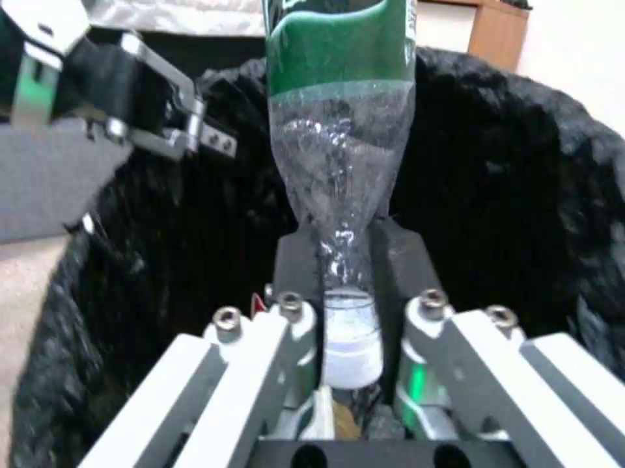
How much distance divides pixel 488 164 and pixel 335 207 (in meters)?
0.14

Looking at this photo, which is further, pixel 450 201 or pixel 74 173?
pixel 74 173

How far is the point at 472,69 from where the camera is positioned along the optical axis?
0.19 m

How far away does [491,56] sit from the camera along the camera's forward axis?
78.6 centimetres

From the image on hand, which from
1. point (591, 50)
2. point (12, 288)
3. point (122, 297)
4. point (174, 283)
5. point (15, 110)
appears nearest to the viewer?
point (15, 110)

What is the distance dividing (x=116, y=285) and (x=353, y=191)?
14.5cm

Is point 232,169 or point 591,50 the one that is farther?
point 591,50

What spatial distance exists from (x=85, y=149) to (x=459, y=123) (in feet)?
2.33

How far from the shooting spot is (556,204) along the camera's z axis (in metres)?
0.17

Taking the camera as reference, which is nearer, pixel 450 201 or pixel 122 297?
pixel 122 297

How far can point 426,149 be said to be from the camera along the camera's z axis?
229 millimetres

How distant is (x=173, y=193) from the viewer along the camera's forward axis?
21.0 cm

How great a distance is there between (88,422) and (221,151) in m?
0.14

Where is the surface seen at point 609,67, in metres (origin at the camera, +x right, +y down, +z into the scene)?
(0.735, -0.313, 0.786)

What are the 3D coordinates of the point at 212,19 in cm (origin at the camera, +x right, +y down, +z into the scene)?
(-22.7, -36.3, 70.6)

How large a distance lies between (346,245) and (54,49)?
0.16 m

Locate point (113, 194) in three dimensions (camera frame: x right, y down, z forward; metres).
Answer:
(-0.115, -0.018, 0.181)

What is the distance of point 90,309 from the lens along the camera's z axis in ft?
0.52

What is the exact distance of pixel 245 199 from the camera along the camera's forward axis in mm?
254

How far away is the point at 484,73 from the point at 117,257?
22.8 cm

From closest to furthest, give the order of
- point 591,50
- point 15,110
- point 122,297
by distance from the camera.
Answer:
1. point 15,110
2. point 122,297
3. point 591,50

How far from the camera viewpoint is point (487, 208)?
20.8cm

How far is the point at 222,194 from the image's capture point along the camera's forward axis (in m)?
0.24
